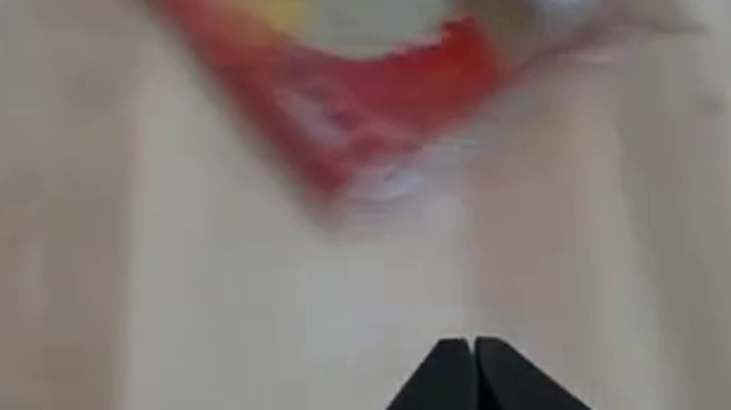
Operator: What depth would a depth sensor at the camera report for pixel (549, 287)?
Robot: Roughly 20.2 centimeters.
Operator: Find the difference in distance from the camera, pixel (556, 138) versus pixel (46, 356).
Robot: by 3.8 centimeters
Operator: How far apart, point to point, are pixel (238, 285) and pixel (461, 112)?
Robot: About 7.6 centimeters.
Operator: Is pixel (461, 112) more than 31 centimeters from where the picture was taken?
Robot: no
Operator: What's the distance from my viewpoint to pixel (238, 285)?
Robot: Its depth is about 19.9 centimeters.
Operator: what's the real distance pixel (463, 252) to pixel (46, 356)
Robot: Straight line: 10.8 centimeters.
